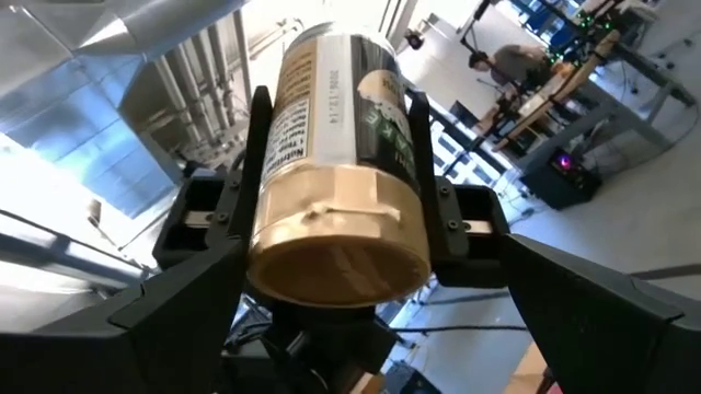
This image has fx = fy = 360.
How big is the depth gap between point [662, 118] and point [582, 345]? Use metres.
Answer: 2.78 metres
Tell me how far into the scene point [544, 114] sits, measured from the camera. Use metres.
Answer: 3.44 metres
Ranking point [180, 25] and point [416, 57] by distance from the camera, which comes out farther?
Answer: Point [416, 57]
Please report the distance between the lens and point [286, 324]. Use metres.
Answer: 0.28 metres
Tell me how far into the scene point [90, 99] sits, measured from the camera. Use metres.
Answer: 1.81 metres
